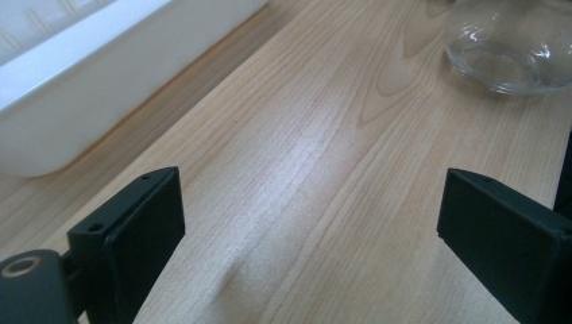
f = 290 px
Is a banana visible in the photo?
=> No, it is not.
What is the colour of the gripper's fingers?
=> The gripper's fingers are black.
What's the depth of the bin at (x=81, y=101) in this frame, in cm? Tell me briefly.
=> 13.9cm from the camera.
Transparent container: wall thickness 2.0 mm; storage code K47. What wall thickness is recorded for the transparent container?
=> 2.0 mm
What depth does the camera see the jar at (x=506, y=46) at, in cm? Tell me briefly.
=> 19.8cm from the camera.
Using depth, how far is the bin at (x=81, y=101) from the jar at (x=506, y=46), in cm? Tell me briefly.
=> It comes to 26.0cm.
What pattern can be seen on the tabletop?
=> The tabletop displays a wood-grain pattern.
